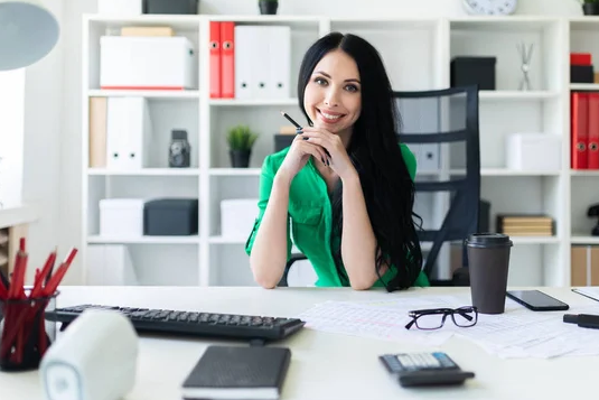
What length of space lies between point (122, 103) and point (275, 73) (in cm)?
74

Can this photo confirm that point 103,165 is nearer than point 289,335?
No

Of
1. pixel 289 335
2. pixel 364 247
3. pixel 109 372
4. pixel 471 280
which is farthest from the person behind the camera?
pixel 364 247

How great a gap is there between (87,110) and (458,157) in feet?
5.97

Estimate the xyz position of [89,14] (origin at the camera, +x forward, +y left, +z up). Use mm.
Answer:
(3273, 1035, 914)

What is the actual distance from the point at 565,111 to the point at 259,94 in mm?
1438

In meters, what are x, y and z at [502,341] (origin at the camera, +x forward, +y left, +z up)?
(0.98, -0.30, -0.21)

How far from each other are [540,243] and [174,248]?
1.87m

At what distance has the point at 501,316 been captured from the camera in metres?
1.16

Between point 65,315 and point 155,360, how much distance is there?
22 centimetres

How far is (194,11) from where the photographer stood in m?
3.26

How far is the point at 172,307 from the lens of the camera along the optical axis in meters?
1.23

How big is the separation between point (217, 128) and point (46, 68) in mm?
865

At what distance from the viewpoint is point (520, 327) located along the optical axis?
1.07 meters

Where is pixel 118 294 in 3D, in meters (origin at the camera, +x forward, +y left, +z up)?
(1.36, 0.37, -0.19)

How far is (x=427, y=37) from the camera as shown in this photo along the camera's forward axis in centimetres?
340

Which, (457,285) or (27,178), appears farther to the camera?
(27,178)

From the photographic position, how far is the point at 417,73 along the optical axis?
3.40 m

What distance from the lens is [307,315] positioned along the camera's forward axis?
3.79ft

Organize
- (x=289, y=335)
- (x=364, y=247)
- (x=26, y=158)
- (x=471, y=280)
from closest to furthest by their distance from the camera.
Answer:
1. (x=289, y=335)
2. (x=471, y=280)
3. (x=364, y=247)
4. (x=26, y=158)

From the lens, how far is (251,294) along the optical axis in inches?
54.3

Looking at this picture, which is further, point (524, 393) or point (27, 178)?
point (27, 178)

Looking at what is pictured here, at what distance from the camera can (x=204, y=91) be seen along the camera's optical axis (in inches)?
124
